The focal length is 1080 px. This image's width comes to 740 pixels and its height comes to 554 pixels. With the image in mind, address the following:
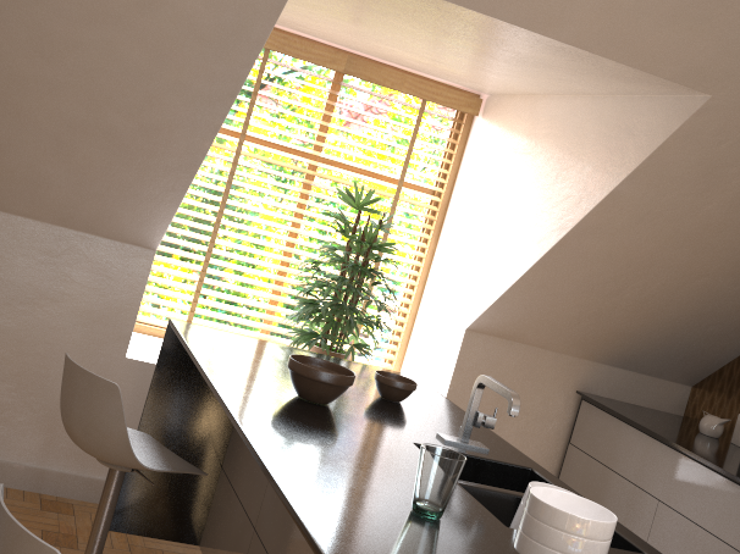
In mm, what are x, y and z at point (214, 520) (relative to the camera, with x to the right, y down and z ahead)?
(-566, 881, 4002)

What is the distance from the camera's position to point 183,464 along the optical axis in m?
3.27

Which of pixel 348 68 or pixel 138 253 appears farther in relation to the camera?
pixel 348 68

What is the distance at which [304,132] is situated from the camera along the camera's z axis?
5287mm

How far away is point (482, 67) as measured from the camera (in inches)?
176

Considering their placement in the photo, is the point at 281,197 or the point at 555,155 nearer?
the point at 555,155

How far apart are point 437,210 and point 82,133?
2.09m

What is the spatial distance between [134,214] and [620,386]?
2.48 meters

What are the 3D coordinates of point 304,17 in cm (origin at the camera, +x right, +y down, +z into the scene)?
(-28, -110, 450)

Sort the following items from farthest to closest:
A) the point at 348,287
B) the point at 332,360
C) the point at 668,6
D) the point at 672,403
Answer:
the point at 672,403
the point at 348,287
the point at 332,360
the point at 668,6

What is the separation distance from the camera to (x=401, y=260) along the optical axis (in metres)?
5.41

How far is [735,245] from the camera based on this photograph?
4371mm

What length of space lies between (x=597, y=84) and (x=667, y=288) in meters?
1.04

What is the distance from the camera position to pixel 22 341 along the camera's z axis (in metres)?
4.38

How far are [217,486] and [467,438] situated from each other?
1223 millimetres

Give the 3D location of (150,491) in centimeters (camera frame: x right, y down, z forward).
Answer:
(-80, 78, 402)

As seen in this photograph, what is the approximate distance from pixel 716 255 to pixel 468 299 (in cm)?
114

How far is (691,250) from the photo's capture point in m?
4.40

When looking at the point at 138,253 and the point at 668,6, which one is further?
the point at 138,253

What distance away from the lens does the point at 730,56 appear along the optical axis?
347 centimetres

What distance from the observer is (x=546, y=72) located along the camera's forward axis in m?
4.14

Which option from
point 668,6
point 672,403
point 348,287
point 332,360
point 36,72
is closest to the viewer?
point 668,6

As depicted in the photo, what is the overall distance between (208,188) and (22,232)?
100cm
